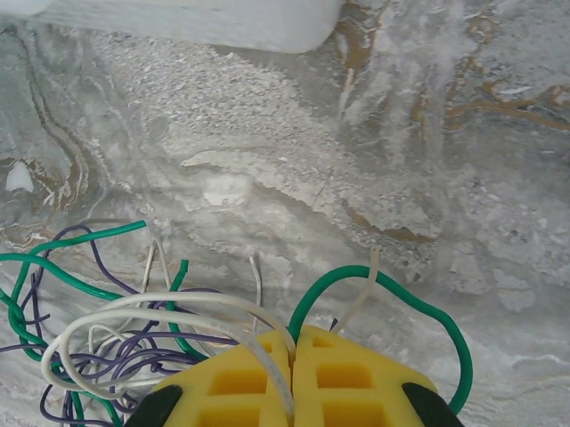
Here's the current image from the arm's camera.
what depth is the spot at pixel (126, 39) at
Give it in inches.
7.2 in

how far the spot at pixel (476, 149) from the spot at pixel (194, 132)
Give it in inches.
4.9 in

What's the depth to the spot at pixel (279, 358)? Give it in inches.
2.9 in

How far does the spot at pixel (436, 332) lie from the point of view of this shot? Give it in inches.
5.3 in

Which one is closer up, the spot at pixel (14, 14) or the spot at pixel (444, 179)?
The spot at pixel (444, 179)

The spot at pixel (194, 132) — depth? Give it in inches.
6.6 in

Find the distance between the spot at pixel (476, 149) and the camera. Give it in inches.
5.3 in

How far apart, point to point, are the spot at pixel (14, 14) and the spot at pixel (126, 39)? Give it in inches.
3.4 in

